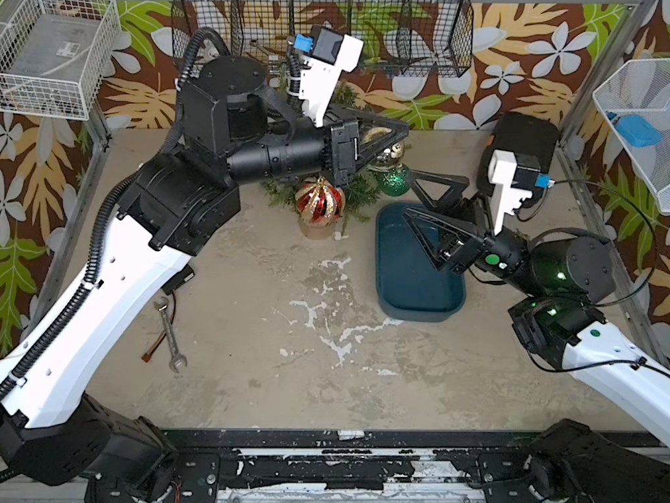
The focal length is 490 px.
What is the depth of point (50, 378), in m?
0.387
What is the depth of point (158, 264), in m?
0.406
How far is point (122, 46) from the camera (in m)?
1.080
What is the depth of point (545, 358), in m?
0.579
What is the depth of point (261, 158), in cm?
45.9
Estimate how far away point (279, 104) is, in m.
0.402
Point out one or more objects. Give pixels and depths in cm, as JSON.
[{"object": "blue object in basket", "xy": [637, 128], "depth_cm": 88.0}, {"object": "silver wrench", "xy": [161, 303], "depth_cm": 93.6}, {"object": "black base rail", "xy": [361, 466], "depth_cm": 77.4}, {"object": "white wire basket", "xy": [49, 52], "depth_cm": 87.4}]
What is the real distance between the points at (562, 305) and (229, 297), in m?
0.608
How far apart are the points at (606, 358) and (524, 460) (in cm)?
36.2
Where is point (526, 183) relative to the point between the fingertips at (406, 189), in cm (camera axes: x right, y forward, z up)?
11.8, -5.3, 0.8
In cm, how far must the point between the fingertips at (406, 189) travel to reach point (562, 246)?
17.5
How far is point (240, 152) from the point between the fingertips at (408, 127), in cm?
18.2
